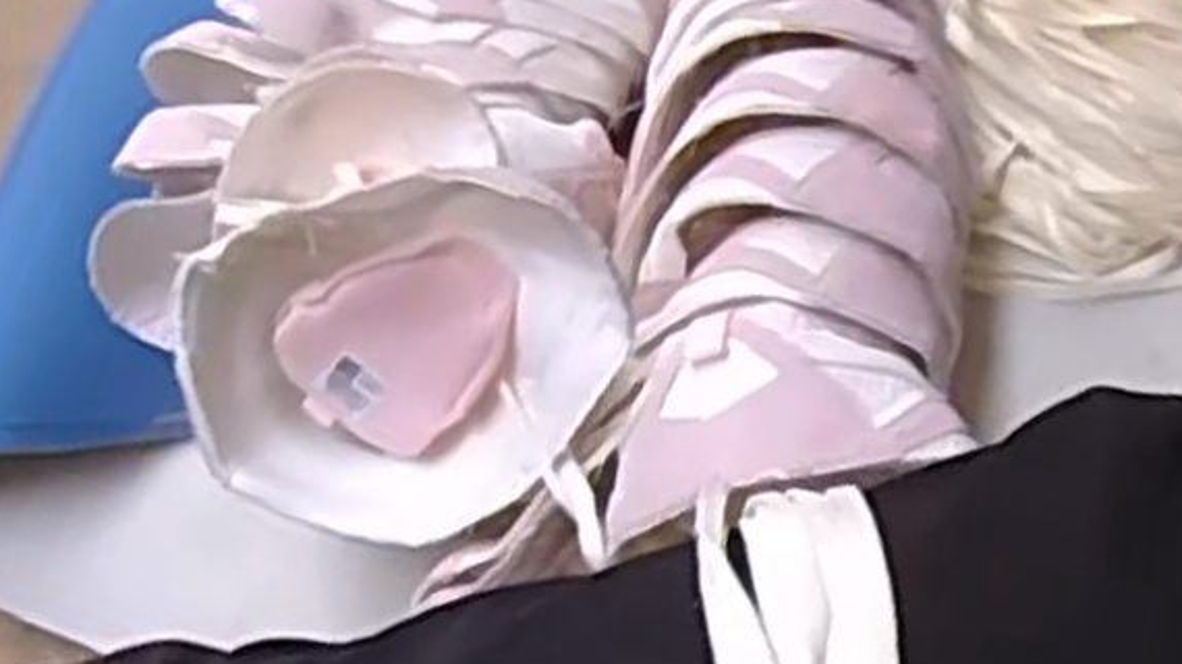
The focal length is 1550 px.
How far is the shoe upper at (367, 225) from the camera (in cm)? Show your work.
Edge pixels: (176, 356), (626, 356)
Real size ≈ 17.9 cm
Size in pixels = 626 - 176 = 450 px
Depth = focal length · real size / size in pixels = 1550 · 17.9 / 450 = 61.7 cm
